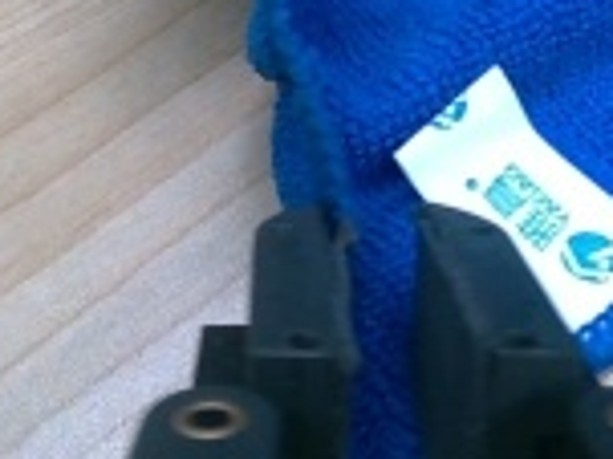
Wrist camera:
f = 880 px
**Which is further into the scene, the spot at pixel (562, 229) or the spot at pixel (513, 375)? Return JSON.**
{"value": "spot at pixel (562, 229)"}

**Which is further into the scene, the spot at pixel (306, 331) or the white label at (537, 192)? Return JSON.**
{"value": "white label at (537, 192)"}

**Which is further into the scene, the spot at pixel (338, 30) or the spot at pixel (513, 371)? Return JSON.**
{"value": "spot at pixel (338, 30)"}

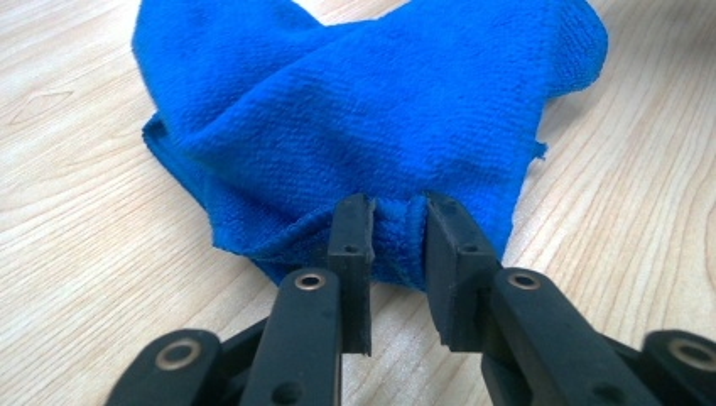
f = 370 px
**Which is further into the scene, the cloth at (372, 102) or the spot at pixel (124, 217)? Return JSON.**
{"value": "spot at pixel (124, 217)"}

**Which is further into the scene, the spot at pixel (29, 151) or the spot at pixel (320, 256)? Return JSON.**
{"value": "spot at pixel (29, 151)"}

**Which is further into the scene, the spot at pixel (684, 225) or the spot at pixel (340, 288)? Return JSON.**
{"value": "spot at pixel (684, 225)"}

